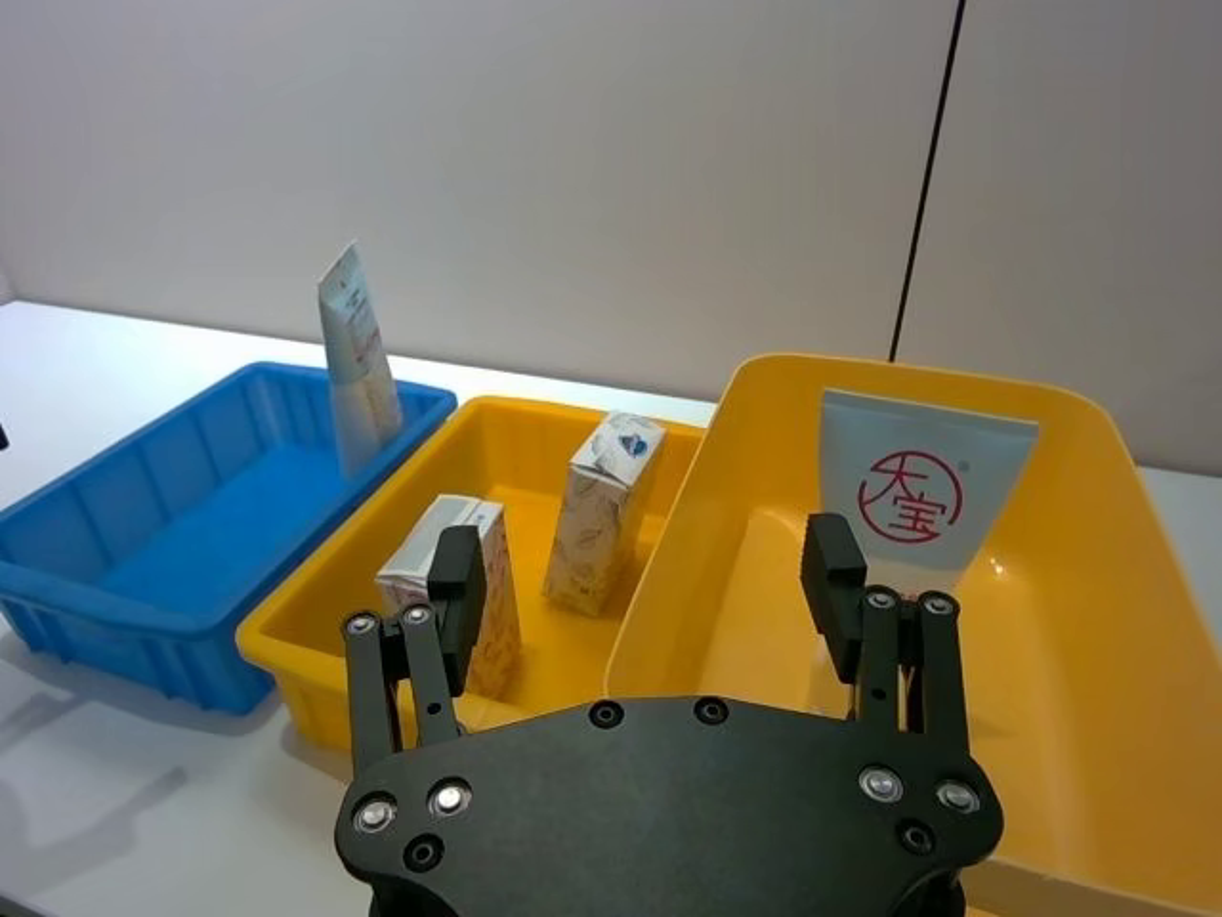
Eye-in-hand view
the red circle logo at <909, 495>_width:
3.7 centimeters
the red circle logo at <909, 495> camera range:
28.4 centimeters
